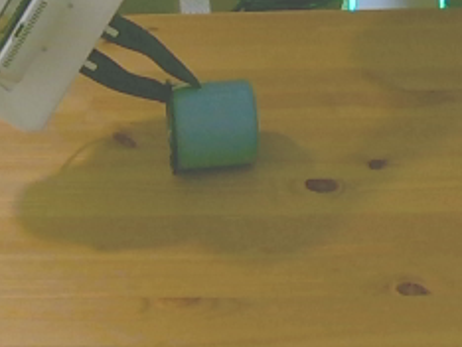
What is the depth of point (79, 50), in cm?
66.3
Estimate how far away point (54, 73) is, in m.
0.67
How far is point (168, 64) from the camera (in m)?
0.69
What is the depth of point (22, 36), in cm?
65.1
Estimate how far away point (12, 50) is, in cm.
65.4
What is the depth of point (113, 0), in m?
0.65
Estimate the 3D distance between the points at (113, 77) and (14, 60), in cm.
8.4
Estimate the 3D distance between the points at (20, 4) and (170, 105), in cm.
15.8
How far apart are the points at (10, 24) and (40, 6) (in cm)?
2.9
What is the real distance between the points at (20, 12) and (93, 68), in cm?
8.2
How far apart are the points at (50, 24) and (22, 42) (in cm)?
2.9
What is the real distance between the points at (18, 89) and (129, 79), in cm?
9.4
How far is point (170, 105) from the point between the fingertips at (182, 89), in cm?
1.9
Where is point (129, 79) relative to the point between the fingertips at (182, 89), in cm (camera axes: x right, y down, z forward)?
-4.4, -0.9, -2.5
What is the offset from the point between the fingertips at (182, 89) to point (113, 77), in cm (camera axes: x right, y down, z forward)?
-5.7, -1.1, -2.9
